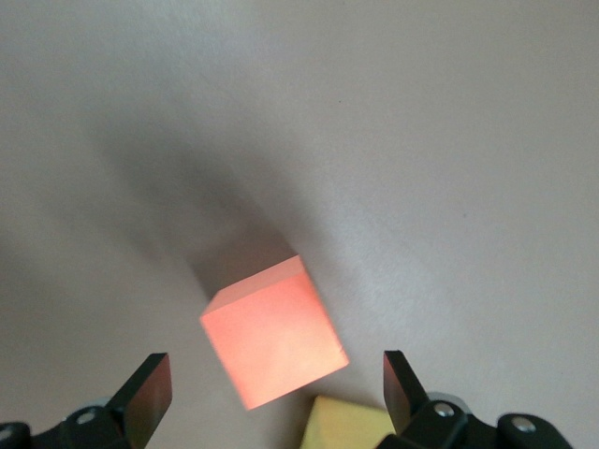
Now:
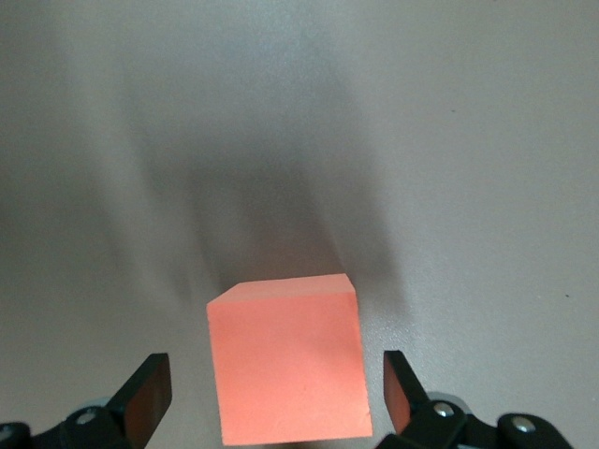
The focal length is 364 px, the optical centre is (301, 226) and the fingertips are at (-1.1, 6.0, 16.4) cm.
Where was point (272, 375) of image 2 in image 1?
[265, 349]
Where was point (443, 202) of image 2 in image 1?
[354, 175]
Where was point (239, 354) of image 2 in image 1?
[236, 343]
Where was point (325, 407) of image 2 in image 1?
[309, 357]
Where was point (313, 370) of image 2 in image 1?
[292, 336]
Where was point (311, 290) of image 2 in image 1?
[274, 279]
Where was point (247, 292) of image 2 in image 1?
[228, 296]
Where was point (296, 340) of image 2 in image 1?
[273, 318]
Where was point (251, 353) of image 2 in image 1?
[245, 339]
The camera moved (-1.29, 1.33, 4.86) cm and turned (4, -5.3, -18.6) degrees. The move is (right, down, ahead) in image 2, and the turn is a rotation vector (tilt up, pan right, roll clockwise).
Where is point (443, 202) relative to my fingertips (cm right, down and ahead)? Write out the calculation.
Match in image 1: (354, 175)
Lens distortion: small
Without the rotation = (354, 175) rotated by (-4, 5.3, 18.6) degrees = (398, 225)
Disparity in x = 398 - 443 = -45 px
Pixels from centre = 398 - 301 = 97 px
Depth = (focal length * move right - pixels from centre * move ahead) / disparity = (364 * (-1.29) - 97 * 4.86) / (-45) = (-469.56 - 471.42) / (-45) = -940.98 / (-45) = 20.9 cm
Right of the camera = (x - centre x) * depth / focal length = (443 - 301) * 20.9 / 364 = 8.2 cm
Down from the camera = (y - centre y) * depth / focal length = (202 - 226) * 20.9 / 364 = -1.4 cm
From the fingertips = (right, down, depth) - fingertips = (8.2, -1.4, 20.9) - (-1.1, 6.0, 16.4) = (9.3, -7.4, 4.5) cm
If I closed now, would that point be between the fingertips? no
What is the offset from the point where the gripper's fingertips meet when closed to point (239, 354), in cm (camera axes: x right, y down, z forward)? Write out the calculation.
Match in image 1: (236, 343)
Lens distortion: small
Without the rotation = (236, 343) rotated by (-4, 5.3, 18.6) degrees = (231, 347)
Disparity in x = 231 - 239 = -8 px, too small to triangulate
Estimated depth ~ 14.7 cm
Right of the camera = (x - centre x) * depth / focal length = (239 - 301) * 14.7 / 364 = -2.5 cm
Down from the camera = (y - centre y) * depth / focal length = (354 - 226) * 14.7 / 364 = 5.2 cm
From the fingertips = (right, down, depth) - fingertips = (-2.5, 5.2, 14.7) - (-1.1, 6.0, 16.4) = (-1.4, -0.8, -1.7) cm
If I closed now, would that point be between the fingertips? yes
